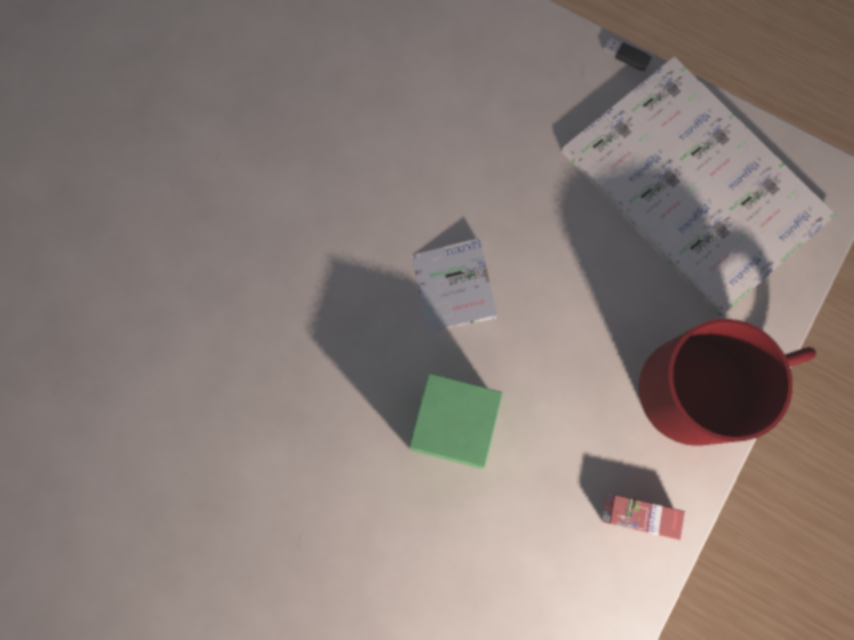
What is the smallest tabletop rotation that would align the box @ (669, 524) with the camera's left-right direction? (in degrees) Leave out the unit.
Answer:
13
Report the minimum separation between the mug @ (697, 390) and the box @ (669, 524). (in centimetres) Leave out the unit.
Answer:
5.1
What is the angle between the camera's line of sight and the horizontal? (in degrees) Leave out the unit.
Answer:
78
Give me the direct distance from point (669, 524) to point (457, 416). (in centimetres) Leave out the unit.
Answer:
18.0
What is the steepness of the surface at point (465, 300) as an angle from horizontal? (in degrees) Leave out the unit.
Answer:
11
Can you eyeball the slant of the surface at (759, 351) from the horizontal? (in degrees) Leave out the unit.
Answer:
90
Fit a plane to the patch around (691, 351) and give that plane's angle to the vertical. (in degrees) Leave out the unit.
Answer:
90
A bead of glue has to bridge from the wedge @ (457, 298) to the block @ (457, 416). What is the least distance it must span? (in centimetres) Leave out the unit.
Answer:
4.2
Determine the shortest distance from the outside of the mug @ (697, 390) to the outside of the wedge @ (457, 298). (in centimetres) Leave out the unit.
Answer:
12.5
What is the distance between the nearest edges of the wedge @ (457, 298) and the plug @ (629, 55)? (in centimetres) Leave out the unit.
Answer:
21.0
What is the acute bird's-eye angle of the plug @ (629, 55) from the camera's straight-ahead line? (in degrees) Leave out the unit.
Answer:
61
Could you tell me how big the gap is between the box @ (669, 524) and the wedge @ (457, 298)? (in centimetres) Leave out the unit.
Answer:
16.4
